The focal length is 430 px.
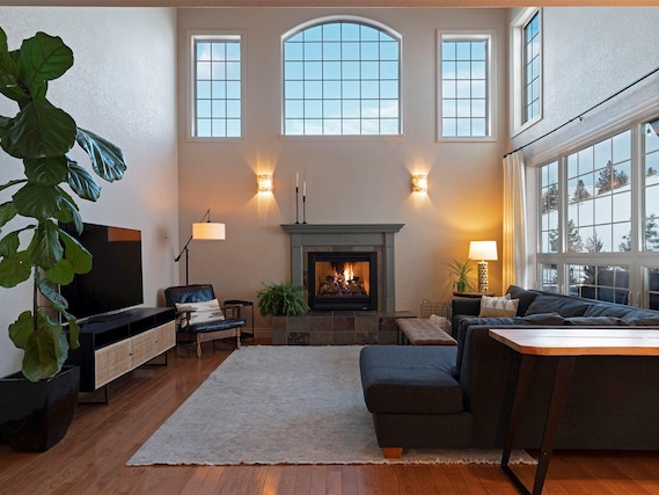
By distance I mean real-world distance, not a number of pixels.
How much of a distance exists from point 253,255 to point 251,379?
2.59 meters

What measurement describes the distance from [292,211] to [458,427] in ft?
14.3

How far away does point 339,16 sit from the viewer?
6.27 m

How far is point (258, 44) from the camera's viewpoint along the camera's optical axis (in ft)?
20.5

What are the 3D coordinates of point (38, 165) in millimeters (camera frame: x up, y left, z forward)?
(454, 1603, 2366)

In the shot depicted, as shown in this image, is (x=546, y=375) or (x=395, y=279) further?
(x=395, y=279)

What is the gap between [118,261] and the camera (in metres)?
4.13

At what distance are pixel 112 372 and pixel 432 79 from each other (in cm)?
555

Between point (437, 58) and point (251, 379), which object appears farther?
point (437, 58)

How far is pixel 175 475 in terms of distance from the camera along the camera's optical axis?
2298 millimetres

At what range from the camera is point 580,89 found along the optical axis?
4359mm

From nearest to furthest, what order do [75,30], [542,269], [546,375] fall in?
[546,375], [75,30], [542,269]

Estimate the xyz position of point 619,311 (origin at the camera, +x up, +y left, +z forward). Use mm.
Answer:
(-500, -2273, 3310)

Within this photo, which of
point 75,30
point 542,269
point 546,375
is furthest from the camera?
point 542,269

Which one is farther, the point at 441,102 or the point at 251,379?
the point at 441,102

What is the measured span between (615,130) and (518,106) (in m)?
2.23

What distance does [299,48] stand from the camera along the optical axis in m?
6.37

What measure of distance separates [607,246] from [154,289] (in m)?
5.14

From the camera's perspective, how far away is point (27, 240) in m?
3.16

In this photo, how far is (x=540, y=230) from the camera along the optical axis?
5602 millimetres

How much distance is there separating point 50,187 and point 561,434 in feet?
10.5

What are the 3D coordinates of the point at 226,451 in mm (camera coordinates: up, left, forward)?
(-1217, 615, 2547)

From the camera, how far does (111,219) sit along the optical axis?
432 centimetres
